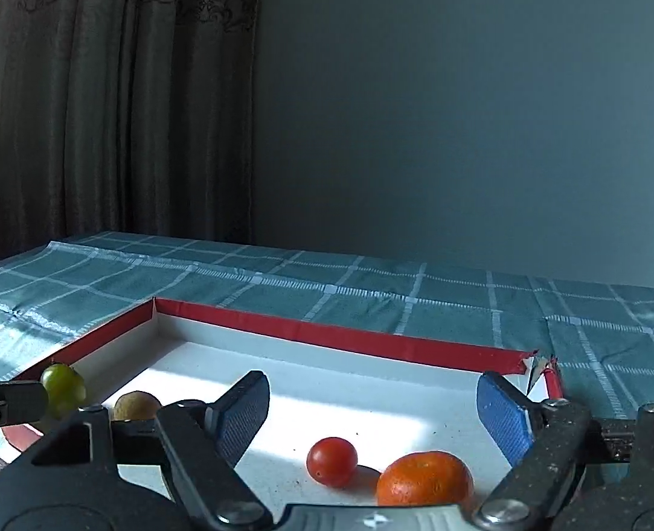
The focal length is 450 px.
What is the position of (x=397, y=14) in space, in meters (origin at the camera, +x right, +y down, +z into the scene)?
(0.171, -0.672, 1.062)

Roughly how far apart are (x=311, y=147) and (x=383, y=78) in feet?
0.960

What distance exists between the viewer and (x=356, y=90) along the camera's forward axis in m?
1.173

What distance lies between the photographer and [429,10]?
1.016 meters

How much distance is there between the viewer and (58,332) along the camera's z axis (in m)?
0.372

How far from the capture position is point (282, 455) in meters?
0.241

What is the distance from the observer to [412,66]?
1.075 meters

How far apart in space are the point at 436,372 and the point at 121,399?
21.3cm

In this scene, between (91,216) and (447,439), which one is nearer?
(447,439)

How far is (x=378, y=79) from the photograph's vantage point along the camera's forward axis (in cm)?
113.1

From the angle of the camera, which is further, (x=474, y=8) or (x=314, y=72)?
(x=314, y=72)

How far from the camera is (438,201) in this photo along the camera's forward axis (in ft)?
3.680

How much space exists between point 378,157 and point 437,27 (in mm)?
386

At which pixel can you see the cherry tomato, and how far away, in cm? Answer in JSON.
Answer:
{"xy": [332, 461], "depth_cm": 21.4}

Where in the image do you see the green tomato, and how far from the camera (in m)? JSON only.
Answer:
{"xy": [63, 385], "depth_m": 0.245}

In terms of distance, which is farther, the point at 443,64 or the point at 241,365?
the point at 443,64

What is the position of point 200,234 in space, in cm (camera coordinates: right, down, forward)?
(-37.6, -9.2, 130.8)

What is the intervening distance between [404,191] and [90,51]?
856mm

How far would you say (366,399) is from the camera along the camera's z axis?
0.297m
